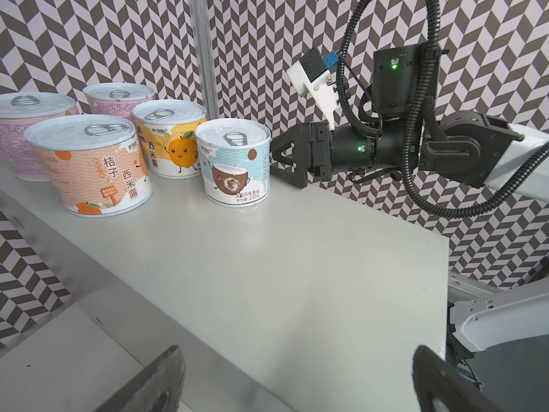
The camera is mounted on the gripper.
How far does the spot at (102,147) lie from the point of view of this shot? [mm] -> 207 mm.
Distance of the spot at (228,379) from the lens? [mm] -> 155 mm.
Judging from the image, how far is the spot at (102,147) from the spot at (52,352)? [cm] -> 48.4 cm.
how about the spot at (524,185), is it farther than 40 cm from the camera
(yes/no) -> No.
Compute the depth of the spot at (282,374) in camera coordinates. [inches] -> 5.1 in.
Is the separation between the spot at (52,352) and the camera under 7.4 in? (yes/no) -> No.
